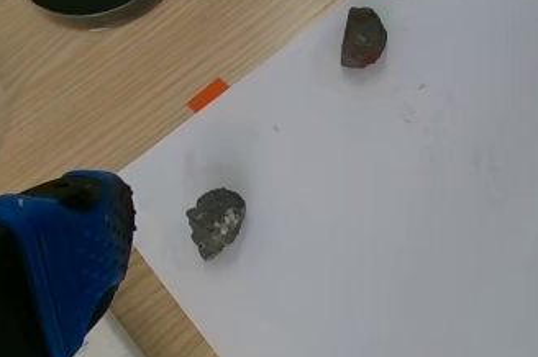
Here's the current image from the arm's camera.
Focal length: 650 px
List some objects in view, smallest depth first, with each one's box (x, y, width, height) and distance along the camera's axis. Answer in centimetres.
- dark gray rock: [187, 188, 59, 72]; 26.1 cm
- dark gray rock: [341, 7, 46, 62]; 28.1 cm
- orange tape: [187, 79, 43, 34]; 29.9 cm

